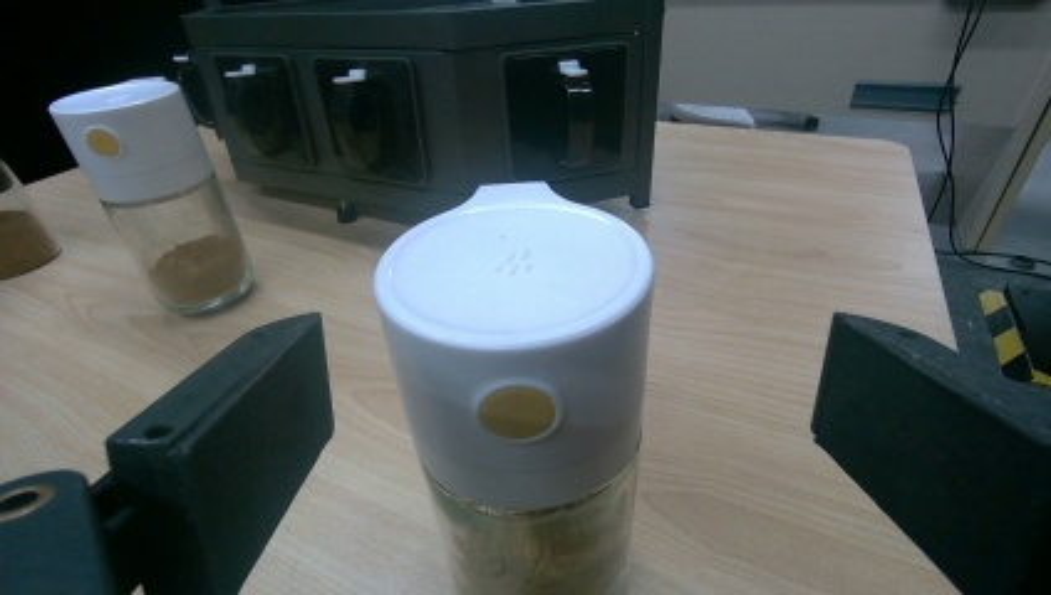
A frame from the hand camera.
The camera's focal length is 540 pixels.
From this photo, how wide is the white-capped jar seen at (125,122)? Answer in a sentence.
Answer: The real-world width of the white-capped jar seen at (125,122) is close to 61 millimetres.
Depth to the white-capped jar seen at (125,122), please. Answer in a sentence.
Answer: From where the picture was taken, the white-capped jar seen at (125,122) is about 269 millimetres away.
